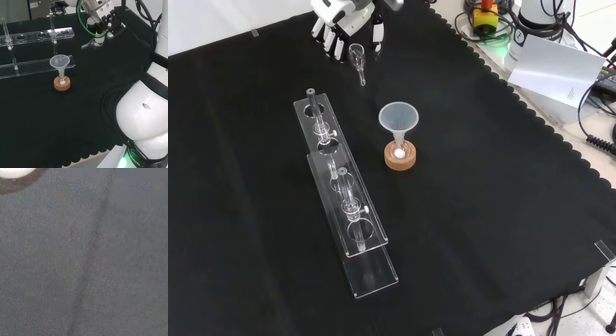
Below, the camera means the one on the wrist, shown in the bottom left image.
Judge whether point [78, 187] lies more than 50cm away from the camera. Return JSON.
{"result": false}

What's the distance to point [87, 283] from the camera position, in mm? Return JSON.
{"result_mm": 333}

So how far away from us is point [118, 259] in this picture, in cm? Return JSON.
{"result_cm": 35.2}

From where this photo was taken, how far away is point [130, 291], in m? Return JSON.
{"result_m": 0.343}

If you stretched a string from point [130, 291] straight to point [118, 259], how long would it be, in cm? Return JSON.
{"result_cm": 2.8}

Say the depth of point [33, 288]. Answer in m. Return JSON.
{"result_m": 0.316}

